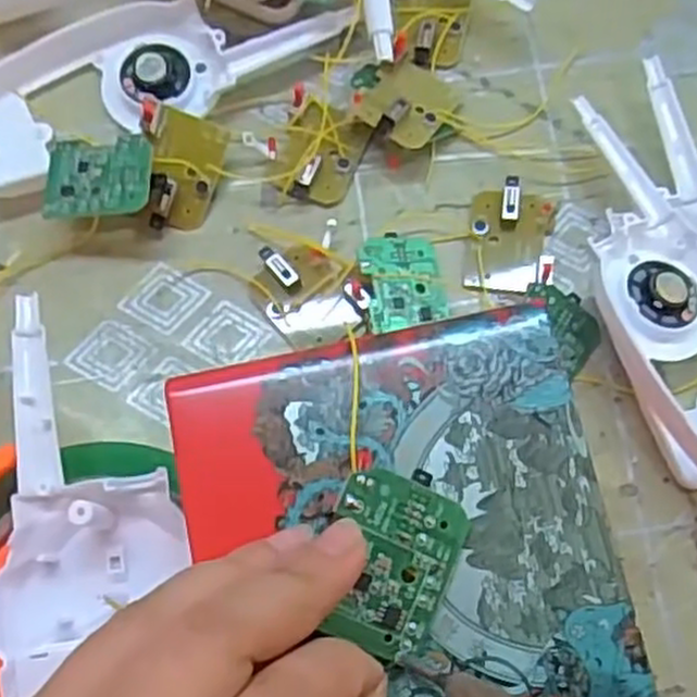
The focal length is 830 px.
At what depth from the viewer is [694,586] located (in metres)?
0.284

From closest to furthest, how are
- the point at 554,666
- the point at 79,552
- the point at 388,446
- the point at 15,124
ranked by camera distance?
the point at 554,666, the point at 388,446, the point at 79,552, the point at 15,124

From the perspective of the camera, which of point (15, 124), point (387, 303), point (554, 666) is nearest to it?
point (554, 666)

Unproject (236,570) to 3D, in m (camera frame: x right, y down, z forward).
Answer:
(-0.025, 0.049, 0.179)

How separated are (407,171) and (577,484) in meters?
0.180

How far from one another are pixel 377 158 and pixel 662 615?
0.212m

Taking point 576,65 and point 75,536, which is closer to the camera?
point 75,536

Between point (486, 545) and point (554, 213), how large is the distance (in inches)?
6.97

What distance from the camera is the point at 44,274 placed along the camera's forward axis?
0.343 metres

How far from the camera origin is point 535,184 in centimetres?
34.6

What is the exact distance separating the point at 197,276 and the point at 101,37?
11.2 cm

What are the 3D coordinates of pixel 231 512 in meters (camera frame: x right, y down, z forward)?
(-0.031, 0.043, 0.214)

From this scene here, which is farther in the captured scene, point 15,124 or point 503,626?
point 15,124

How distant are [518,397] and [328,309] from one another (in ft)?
0.415

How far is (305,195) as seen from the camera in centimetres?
34.6

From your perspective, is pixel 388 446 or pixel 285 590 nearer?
pixel 285 590

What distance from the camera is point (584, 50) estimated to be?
0.367 meters

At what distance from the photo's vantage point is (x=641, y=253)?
1.027ft

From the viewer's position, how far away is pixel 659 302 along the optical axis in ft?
0.967

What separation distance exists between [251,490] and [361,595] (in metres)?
0.042

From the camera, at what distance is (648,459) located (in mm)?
301

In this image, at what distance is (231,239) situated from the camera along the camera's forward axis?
1.129 feet

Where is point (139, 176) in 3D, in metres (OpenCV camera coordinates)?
(-0.079, -0.064, 0.328)
